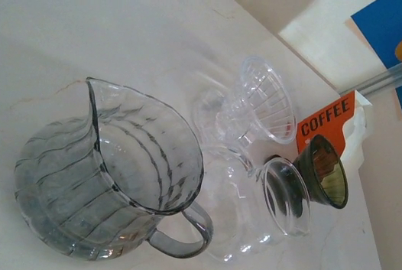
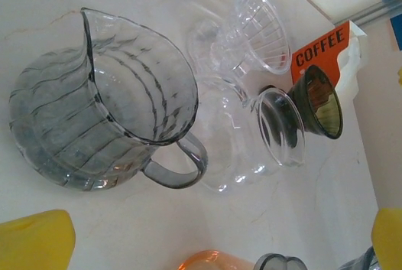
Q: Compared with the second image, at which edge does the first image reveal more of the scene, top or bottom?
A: top
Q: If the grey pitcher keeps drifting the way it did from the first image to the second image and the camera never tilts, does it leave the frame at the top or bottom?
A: top
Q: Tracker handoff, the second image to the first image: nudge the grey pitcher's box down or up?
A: down
